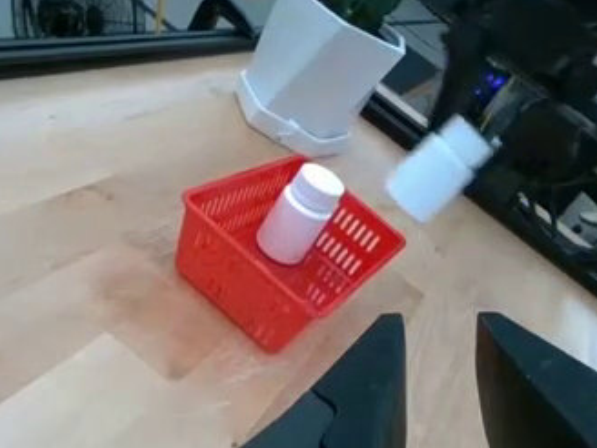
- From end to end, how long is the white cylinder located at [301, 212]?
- 3.0 inches.
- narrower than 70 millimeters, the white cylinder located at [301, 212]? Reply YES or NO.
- YES.
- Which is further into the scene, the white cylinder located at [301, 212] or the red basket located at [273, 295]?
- The white cylinder.
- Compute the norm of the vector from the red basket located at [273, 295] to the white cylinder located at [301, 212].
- 3.3 inches.
